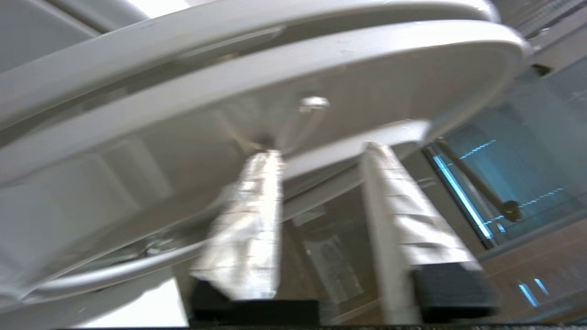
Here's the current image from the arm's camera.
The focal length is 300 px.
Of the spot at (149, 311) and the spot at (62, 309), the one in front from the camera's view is the spot at (62, 309).
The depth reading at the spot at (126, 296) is 400 mm.
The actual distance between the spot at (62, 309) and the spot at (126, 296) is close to 77 mm.
